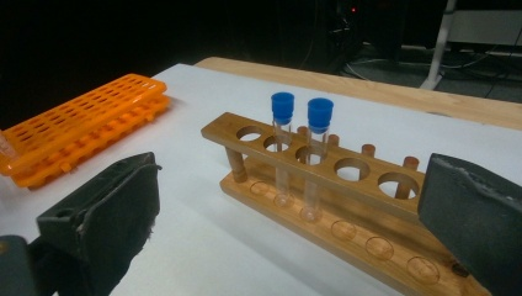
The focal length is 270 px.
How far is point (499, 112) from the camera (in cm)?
35.3
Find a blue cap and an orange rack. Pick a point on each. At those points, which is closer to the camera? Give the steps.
Blue cap: pixel (281, 98), depth ≈ 18.4 cm
Orange rack: pixel (57, 138), depth ≈ 35.4 cm
Depths: 18.4 < 35.4
Answer: blue cap
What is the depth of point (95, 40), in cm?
98.0
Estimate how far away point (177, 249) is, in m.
0.249
